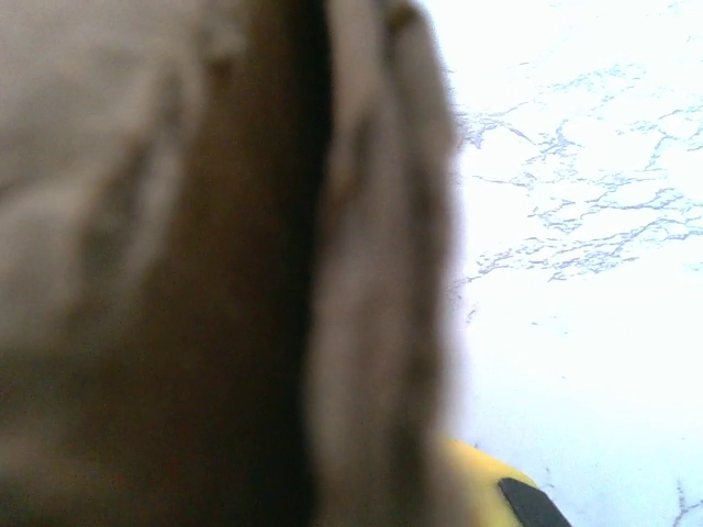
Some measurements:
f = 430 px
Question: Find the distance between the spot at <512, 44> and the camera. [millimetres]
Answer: I'd say 260 millimetres.

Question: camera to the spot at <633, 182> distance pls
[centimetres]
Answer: About 20 centimetres from the camera.

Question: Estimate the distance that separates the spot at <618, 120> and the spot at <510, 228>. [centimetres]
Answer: About 9 centimetres apart.

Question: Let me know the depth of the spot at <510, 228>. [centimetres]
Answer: Its depth is about 19 centimetres.

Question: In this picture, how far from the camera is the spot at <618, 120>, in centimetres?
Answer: About 22 centimetres.

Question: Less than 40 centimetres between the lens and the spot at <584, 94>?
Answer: Yes.

